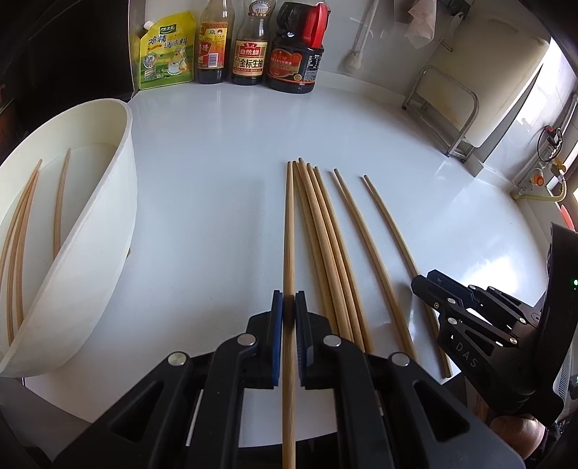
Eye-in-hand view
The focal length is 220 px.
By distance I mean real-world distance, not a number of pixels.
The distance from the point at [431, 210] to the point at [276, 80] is 34.7 cm.
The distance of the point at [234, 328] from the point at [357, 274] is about 10.6 cm.
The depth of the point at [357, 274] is 17.6 cm.
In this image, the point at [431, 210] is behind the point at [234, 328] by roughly 11.4 cm.
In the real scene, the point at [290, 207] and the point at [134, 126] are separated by 27.7 cm, point to point.
